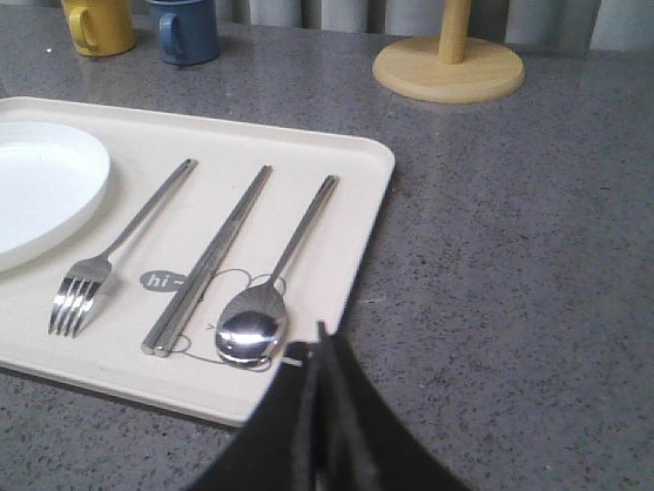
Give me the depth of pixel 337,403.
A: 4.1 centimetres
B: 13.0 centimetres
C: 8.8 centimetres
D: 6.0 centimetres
C
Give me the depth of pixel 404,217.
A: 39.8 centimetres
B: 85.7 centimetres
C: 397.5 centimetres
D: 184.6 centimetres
A
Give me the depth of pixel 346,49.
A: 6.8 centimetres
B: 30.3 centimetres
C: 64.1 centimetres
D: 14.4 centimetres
C
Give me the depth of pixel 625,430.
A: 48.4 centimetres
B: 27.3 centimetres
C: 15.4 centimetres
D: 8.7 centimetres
B
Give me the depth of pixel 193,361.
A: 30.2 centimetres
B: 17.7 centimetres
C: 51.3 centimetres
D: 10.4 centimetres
A
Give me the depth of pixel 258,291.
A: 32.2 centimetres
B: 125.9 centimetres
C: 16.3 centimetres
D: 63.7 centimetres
A
